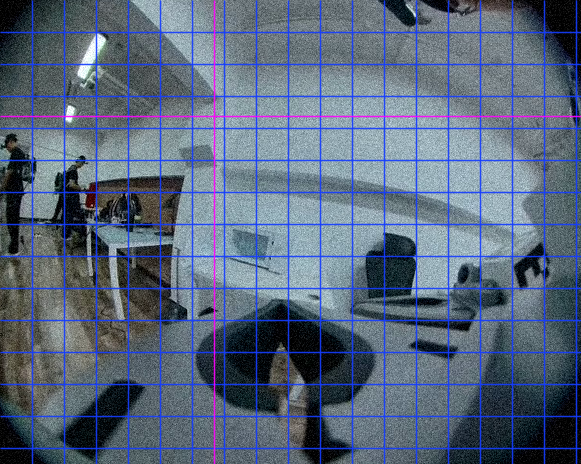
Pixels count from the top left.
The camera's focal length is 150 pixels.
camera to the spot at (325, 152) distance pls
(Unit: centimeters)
The camera is 102.1 cm from the spot at (325, 152).
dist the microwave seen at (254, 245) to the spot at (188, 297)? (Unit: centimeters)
About 55.2 cm, straight-line.
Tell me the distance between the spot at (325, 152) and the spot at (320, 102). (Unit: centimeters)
Roughly 53.9 cm in a straight line.
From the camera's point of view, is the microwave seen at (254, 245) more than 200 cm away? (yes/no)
No
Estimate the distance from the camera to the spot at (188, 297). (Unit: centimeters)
The depth is 75.6 cm.
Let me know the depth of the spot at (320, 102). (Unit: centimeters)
About 102.2 cm.
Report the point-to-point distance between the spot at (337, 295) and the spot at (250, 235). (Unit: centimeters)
Around 87.8 cm, point to point.
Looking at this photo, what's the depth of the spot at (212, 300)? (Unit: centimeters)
I'd say 129.8 cm.
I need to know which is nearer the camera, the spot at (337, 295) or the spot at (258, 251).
The spot at (258, 251) is nearer.
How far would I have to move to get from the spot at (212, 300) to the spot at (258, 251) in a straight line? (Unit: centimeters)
Somewhere around 86.0 cm.
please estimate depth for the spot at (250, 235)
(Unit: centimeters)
Roughly 100.4 cm from the viewpoint.
